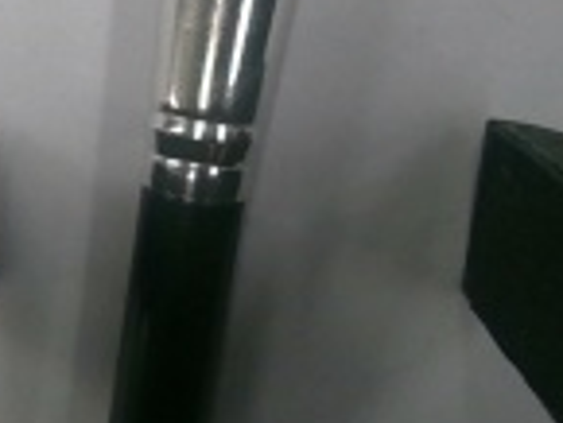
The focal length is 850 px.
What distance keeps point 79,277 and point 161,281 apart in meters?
0.02

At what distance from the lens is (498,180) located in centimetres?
9.1

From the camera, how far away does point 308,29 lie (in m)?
0.10

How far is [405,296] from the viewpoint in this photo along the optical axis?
0.368 ft

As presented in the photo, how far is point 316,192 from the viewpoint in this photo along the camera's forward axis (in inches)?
4.23

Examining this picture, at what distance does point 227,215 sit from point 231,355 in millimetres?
24

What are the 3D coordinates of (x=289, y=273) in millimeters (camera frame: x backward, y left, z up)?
(-109, -1, -8)

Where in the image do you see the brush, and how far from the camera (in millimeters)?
[234, 13], 91 millimeters

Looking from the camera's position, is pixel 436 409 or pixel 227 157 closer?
pixel 227 157

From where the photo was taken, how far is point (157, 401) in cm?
9.8

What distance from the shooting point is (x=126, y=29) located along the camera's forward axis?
9.9 cm

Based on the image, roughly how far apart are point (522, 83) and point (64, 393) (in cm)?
7.0

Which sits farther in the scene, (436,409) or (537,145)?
(436,409)

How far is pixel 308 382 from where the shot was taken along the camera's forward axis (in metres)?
0.11

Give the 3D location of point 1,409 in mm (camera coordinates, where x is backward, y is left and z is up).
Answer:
(-109, 37, -26)

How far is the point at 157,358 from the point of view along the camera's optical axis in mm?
97

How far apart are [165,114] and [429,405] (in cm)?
5.4
